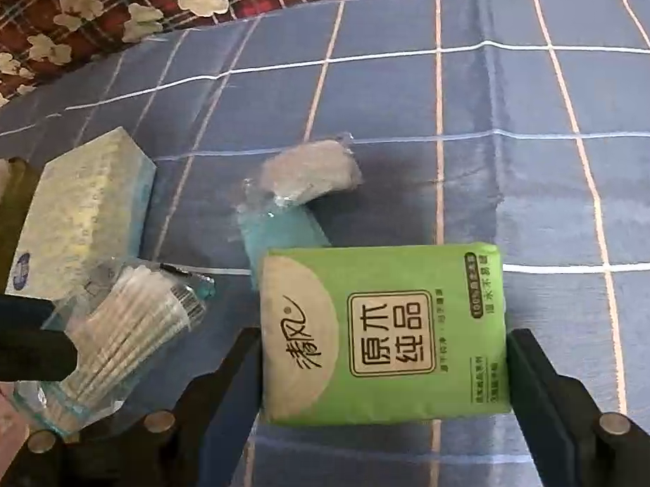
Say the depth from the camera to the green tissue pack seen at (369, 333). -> 10.9 centimeters
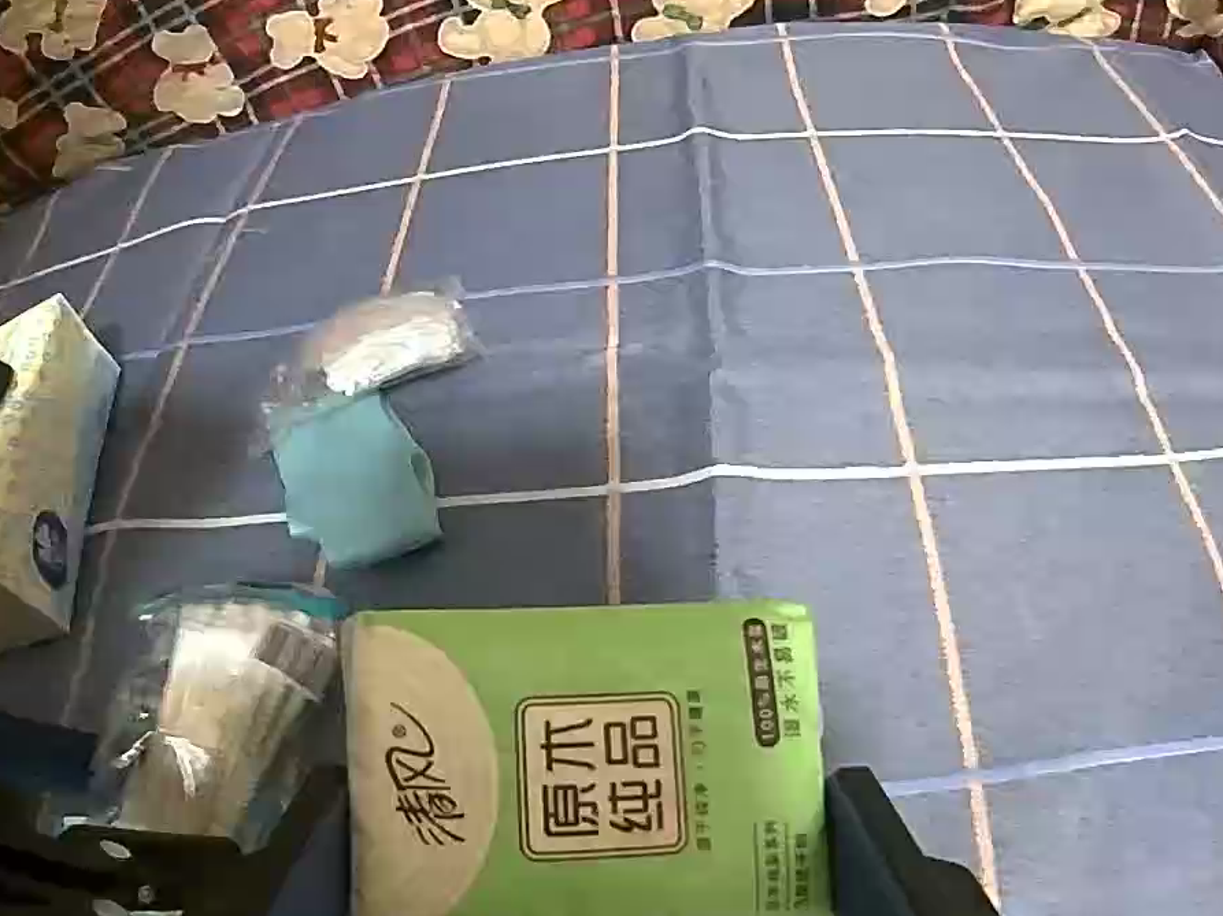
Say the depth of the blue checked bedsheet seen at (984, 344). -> 25.3 centimeters
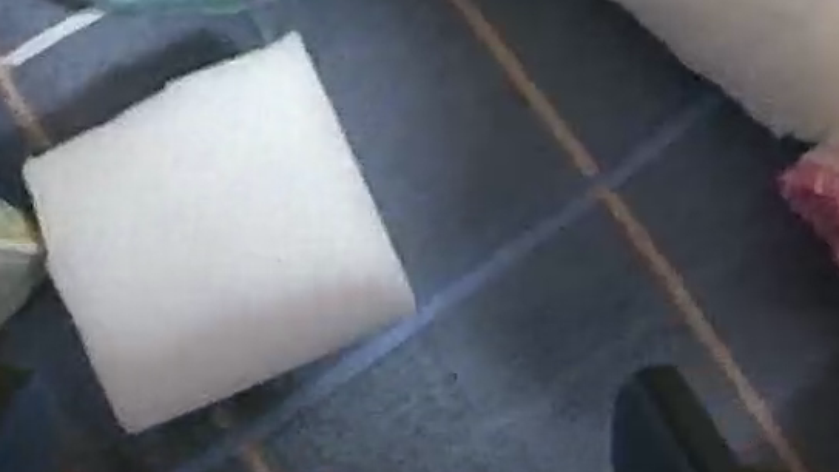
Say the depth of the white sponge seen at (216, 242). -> 16.3 centimeters
